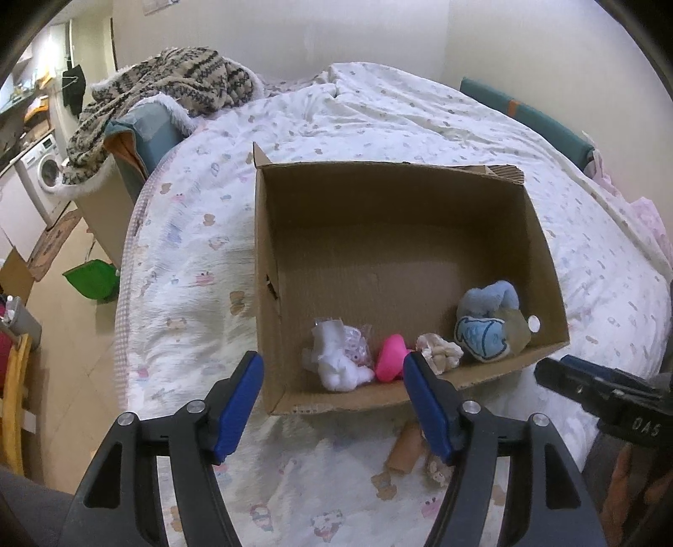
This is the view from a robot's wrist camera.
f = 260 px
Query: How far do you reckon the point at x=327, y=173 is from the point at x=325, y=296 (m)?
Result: Approximately 0.121 m.
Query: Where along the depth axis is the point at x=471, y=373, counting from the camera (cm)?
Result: Maybe 18.3 cm.
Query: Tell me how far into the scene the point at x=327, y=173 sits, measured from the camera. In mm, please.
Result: Depth: 200 mm.
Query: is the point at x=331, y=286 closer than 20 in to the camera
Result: Yes
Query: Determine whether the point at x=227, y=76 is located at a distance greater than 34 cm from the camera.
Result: Yes
